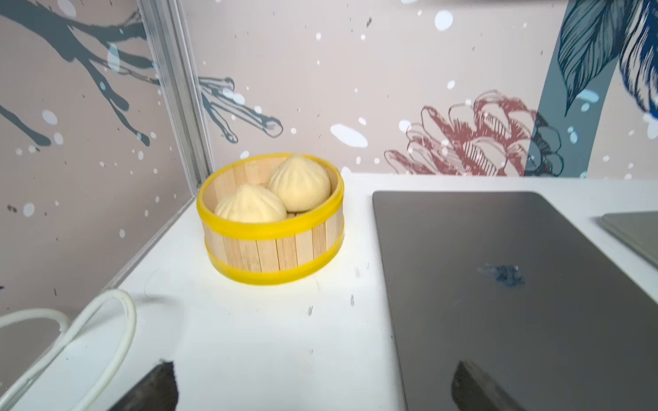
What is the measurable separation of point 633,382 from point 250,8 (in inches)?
20.87

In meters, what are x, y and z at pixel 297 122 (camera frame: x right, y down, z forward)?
(-0.052, -0.128, 0.486)

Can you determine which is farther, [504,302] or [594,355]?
[504,302]

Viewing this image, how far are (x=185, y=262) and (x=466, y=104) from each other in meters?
0.435

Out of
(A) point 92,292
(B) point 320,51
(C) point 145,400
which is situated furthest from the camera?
(B) point 320,51

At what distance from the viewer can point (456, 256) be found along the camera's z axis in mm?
303

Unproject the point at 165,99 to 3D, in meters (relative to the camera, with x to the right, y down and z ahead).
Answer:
(-0.252, -0.152, 0.443)

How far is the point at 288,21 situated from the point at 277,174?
9.13 inches

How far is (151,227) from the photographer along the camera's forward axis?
16.52 inches

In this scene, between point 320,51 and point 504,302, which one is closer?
point 504,302

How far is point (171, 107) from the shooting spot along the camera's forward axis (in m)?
0.448

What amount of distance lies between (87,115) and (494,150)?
0.555 metres

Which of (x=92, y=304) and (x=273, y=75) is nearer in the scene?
(x=92, y=304)

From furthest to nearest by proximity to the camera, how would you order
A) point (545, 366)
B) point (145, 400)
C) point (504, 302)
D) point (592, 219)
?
point (592, 219) → point (504, 302) → point (545, 366) → point (145, 400)

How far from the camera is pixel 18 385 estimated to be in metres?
0.210

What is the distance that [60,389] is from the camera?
20.9cm

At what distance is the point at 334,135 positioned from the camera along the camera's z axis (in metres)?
0.491

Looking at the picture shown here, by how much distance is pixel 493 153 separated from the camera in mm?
486

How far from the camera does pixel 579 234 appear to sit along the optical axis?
0.329 metres

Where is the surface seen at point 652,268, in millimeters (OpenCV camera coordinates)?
(306, 56, 303)

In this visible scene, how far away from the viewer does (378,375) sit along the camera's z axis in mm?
219

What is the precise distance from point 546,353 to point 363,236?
0.184 m

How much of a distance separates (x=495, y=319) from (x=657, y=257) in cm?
19.2
